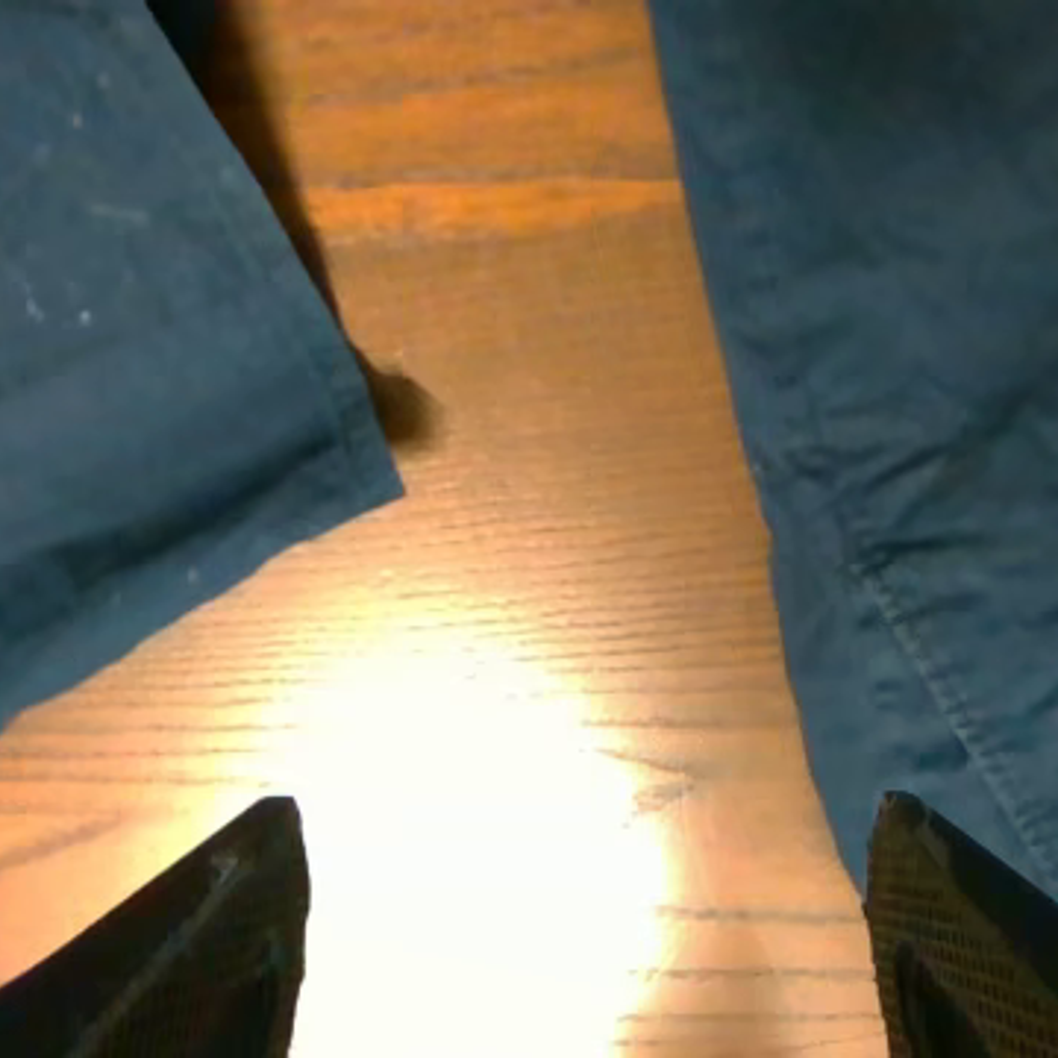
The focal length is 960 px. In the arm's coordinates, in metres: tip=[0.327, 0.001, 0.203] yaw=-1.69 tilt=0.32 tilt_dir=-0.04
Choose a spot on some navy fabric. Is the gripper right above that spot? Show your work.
Navy fabric: at (13, 415)
Spot straight below the gripper: (603, 564)
Offset right in the image ≈ -0.192 m
Offset up in the image ≈ 0.048 m
Image right, in the arm's axes = (cos(yaw), sin(yaw)) = (cos(-1.69), sin(-1.69)) = (-0.119, -0.993)
Image up, in the arm's axes = (-sin(yaw), cos(yaw)) = (0.993, -0.119)
Move = offset right × image right + offset up × image up = -0.192 × (-0.119, -0.993) + 0.048 × (0.993, -0.119) = (0.071, 0.185) m
Goal = tip + move = (0.327, 0.001) + (0.071, 0.185) = (0.398, 0.186) m
Length of the move = √(0.071² + 0.185²) = 0.198 m
Lined up (within 0.02 m)? 0.198 ≥ 0.02, so no
